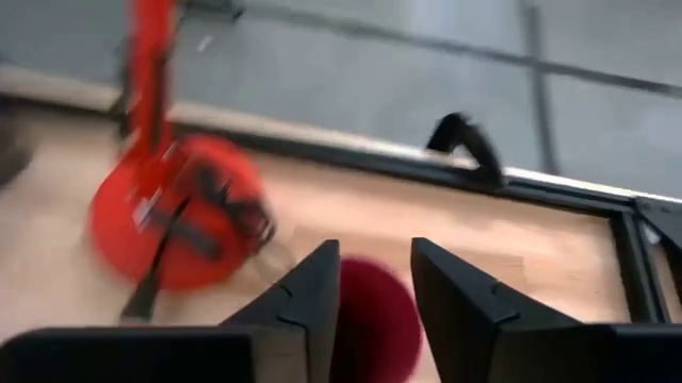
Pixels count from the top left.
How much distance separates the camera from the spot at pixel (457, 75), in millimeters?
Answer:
1652
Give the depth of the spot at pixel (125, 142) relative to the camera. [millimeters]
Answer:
245
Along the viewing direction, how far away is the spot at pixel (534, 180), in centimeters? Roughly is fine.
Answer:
37
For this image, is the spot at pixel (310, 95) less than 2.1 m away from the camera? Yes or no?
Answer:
yes
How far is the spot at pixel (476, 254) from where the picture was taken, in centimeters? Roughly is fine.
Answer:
34
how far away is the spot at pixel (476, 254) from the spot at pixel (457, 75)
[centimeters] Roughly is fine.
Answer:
151
